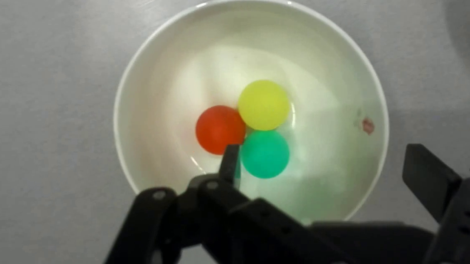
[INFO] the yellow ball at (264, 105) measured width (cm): 4.0
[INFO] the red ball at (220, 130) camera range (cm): 22.8
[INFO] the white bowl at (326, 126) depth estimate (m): 0.251
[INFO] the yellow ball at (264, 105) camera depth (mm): 227
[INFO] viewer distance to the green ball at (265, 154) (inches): 9.3
